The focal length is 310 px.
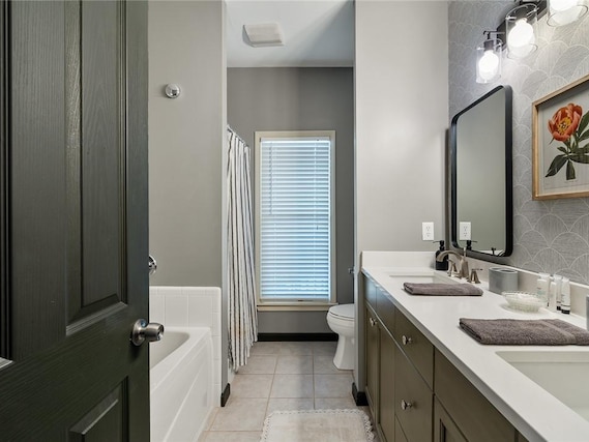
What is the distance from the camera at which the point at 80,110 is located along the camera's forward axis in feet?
2.15

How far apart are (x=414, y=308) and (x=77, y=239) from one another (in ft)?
3.32

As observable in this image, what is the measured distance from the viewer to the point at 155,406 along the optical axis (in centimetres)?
128

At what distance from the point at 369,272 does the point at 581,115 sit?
121 centimetres

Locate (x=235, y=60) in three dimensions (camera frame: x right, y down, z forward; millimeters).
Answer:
(-560, -1538, 2986)

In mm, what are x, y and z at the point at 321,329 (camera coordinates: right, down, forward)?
(274, 1087, 3083)

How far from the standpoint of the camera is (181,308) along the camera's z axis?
2.11 meters

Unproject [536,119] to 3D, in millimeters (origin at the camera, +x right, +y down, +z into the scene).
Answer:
(1043, -436, 1287)

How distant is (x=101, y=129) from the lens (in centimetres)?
73

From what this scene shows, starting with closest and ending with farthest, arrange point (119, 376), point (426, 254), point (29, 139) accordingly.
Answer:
1. point (29, 139)
2. point (119, 376)
3. point (426, 254)

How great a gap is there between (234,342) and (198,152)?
138cm

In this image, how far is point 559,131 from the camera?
1.16 m

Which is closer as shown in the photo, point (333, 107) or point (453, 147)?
point (453, 147)

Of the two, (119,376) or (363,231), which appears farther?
(363,231)

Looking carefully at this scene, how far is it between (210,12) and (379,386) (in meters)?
2.55

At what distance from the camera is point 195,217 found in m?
2.14

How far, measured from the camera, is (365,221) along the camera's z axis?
6.72 feet

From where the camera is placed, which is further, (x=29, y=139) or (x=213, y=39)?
(x=213, y=39)

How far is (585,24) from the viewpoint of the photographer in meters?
1.05

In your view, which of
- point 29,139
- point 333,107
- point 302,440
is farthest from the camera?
point 333,107

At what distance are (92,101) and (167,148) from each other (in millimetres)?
1530

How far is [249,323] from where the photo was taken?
260cm

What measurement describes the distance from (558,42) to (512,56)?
0.20 meters
